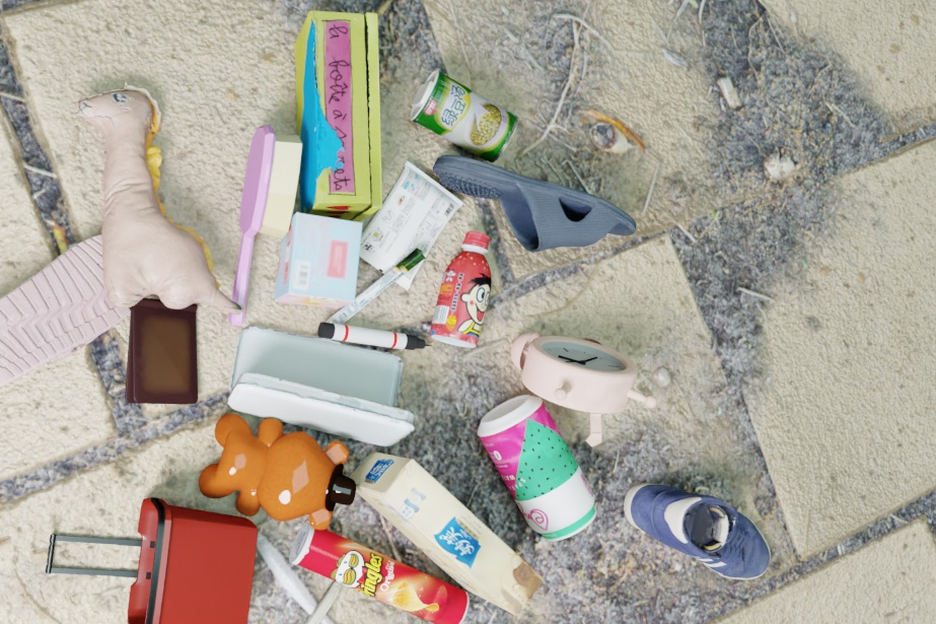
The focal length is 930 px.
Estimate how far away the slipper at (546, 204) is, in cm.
115.1
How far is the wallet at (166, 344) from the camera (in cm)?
103.0
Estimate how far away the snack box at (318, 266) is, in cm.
106.7
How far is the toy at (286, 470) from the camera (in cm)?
104.2
